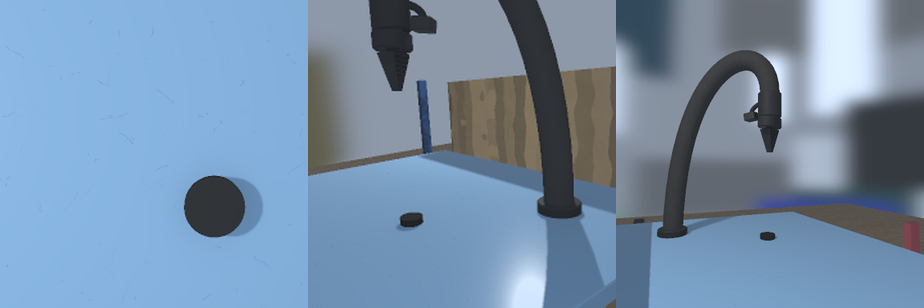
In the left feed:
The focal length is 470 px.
Distance of point (197,103) from the lens?
14.1 in
Estimate the distance from the camera to point (140,70).
14.3 in
Quick one: depth of point (181,105)?
14.2 in
How far would I have to move to get from point (197,103) to the cap @ (214,206) in a straight line?
3.1 in
What's the distance from my viewpoint to the cap @ (214,206)?
13.7 in
Guess how far point (206,196) is from the lens.
13.7 in
